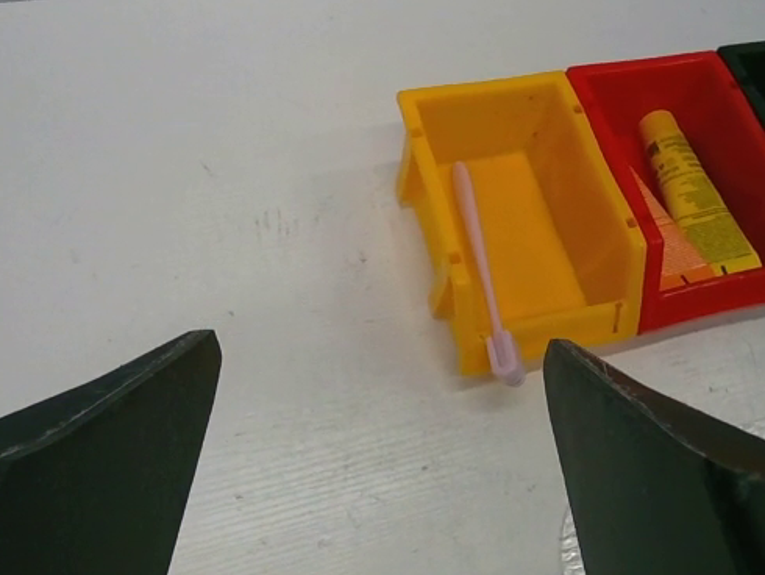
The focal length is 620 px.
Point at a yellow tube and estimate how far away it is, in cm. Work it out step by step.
Location: (698, 196)
Edge pixels: (669, 211), (712, 185)
Size in pixels = √((712 - 669)² + (211 - 185)²) = 50 px
Actual size ≈ 3.5 cm
Distance = focal length × actual size / size in pixels = 620 × 3.5 / 50 = 43.4 cm
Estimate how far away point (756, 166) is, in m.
0.410
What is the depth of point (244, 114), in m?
0.469
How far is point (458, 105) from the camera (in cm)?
40.5
